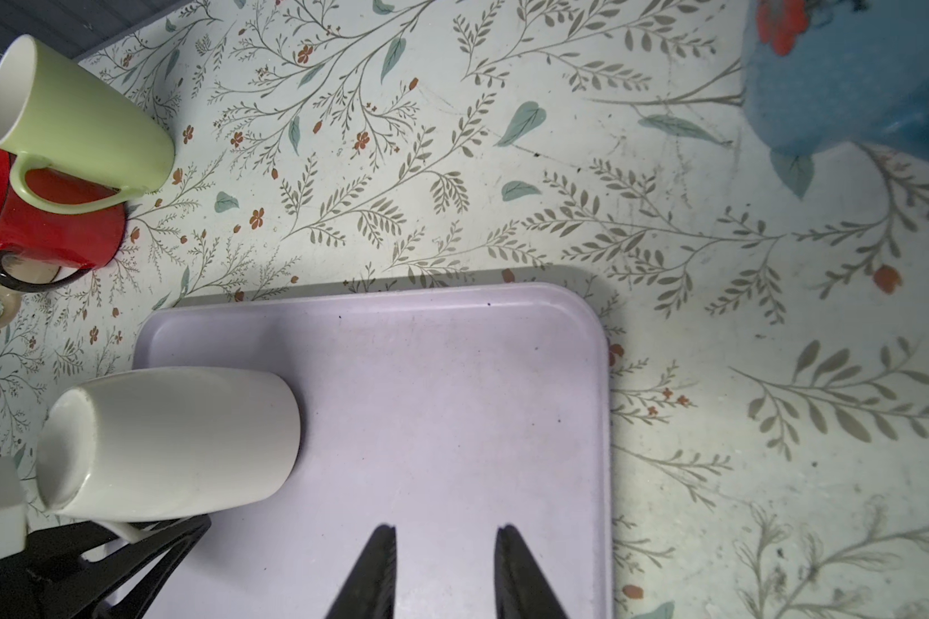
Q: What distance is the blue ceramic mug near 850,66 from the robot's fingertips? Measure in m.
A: It measures 0.176 metres.
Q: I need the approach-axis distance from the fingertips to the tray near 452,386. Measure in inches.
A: I'd say 4.7 inches.
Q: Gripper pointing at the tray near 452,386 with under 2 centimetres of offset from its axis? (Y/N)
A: N.
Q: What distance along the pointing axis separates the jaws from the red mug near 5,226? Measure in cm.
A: 25.7 centimetres from the fingertips.
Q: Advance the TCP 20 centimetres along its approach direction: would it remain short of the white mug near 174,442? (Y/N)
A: N.
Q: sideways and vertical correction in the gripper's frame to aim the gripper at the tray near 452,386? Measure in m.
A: In the end effector's frame, pointing the fingers straight at the tray near 452,386 calls for a shift of 0.005 metres right and 0.037 metres down.
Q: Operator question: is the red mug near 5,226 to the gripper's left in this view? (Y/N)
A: Y.
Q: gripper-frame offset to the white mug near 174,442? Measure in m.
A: Move 0.130 metres left, 0.041 metres down and 0.081 metres forward.
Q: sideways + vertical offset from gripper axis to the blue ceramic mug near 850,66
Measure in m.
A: Move 0.124 metres right and 0.102 metres up.
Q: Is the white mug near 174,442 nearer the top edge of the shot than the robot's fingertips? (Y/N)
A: Y.
